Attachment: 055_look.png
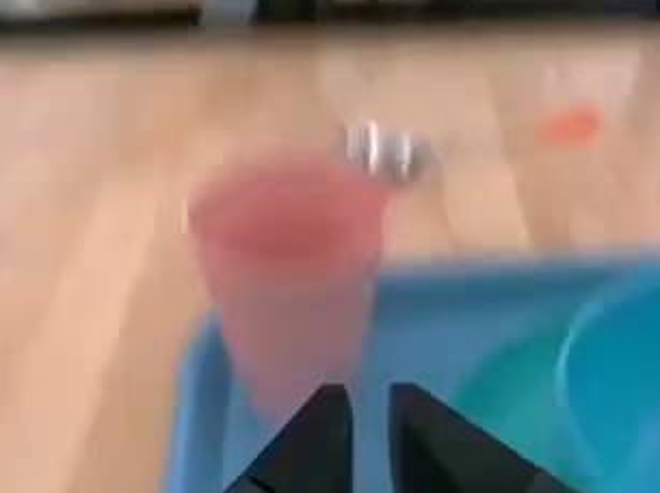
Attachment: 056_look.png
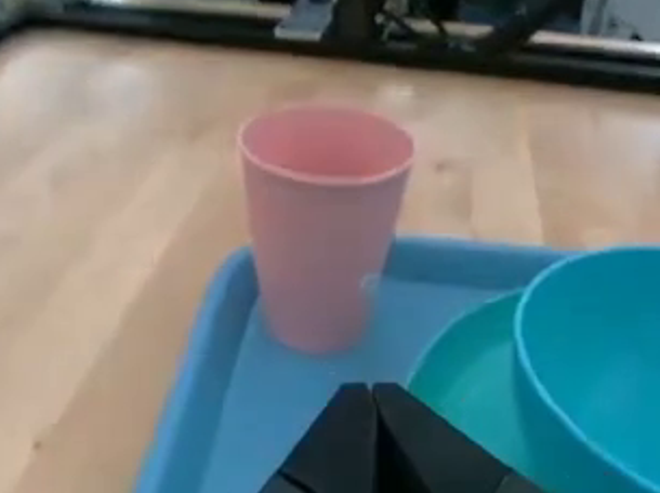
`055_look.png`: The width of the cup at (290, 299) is 6.7 cm.
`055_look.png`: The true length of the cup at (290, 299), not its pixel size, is 10.2 cm.
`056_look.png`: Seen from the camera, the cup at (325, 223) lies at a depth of 29.7 cm.
